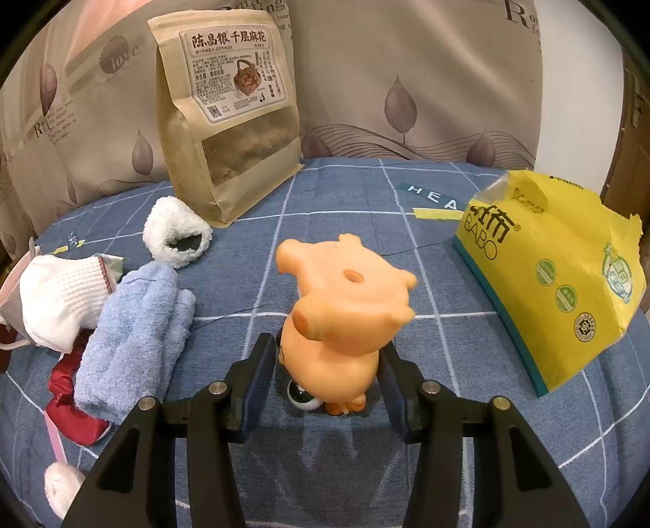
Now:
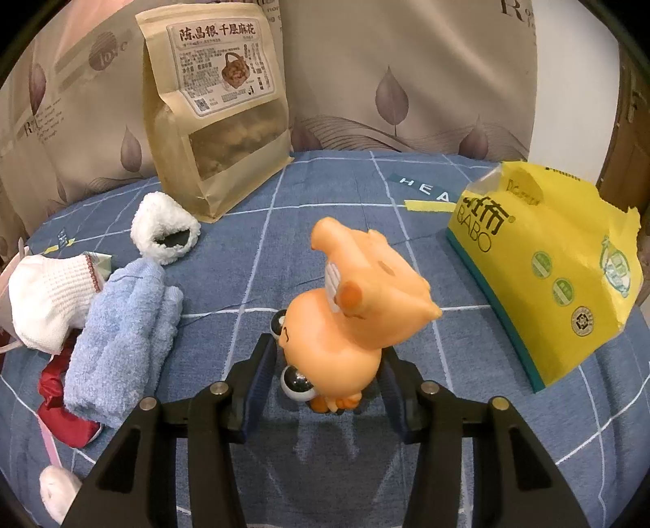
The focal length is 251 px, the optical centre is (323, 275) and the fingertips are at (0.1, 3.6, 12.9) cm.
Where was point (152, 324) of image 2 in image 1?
[165, 326]
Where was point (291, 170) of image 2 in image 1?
[301, 177]
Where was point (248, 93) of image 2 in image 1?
[259, 100]
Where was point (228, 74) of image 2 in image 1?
[240, 82]
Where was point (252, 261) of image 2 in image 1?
[264, 267]
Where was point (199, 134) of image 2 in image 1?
[212, 140]
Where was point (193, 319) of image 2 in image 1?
[205, 322]
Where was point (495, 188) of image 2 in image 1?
[501, 196]
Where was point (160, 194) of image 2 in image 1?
[173, 199]
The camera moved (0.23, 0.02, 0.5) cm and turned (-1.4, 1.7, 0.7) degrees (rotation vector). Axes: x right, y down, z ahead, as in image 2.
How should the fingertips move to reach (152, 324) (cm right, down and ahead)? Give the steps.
Same point in image 1: (165, 326)
Lens distortion: too large to triangulate
Estimated depth ≈ 12.5 cm
Right of the camera ≈ -10.5 cm
Down from the camera ≈ 3.0 cm
From the fingertips = (right, down, depth) - fingertips = (-10.5, 3.0, 12.5) - (0.1, 3.6, 12.9) = (-10.6, -0.6, -0.4) cm
Would the fingertips close on that exact spot? no
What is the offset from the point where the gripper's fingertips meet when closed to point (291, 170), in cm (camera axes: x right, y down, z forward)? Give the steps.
Same point in image 1: (301, 177)
Lens distortion: small
Corrected for the turn = (301, 177) rotated by (1.4, -1.7, -0.7) degrees = (292, 170)
Disparity in x = 292 - 291 = 1 px, too small to triangulate
Estimated depth ≈ 30.4 cm
Right of the camera ≈ -4.2 cm
Down from the camera ≈ -13.6 cm
From the fingertips = (right, down, depth) - fingertips = (-4.2, -13.6, 30.4) - (0.1, 3.6, 12.9) = (-4.3, -17.2, 17.5) cm
Would the fingertips close on that exact spot? no
